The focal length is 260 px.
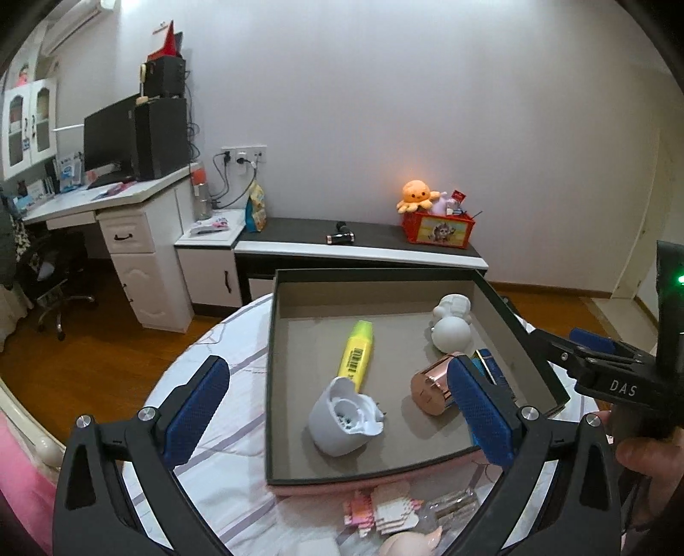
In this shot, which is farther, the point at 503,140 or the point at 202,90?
the point at 503,140

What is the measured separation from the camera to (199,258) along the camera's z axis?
1.070 m

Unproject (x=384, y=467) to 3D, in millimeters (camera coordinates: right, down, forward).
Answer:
(41, 157, 179)

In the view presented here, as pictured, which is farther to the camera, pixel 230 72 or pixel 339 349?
pixel 230 72

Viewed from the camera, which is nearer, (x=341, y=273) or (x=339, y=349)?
(x=339, y=349)

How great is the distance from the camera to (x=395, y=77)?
0.956 metres

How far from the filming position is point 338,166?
1.224m

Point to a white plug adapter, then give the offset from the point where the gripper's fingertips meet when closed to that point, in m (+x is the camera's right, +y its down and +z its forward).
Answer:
[344,421], offset (0.007, 0.069, 0.045)

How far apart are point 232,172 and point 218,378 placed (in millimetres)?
1354

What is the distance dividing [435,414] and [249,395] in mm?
179

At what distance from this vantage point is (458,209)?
1253 millimetres

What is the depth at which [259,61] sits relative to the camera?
0.894 metres

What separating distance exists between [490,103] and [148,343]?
2.176 metres

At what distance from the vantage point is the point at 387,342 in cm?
29.8

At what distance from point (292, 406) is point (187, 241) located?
42.49 inches

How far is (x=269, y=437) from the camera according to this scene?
0.153 m

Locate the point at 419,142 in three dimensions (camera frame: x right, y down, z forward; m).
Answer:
(0.419, -0.693, 1.143)

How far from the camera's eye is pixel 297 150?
117.4cm
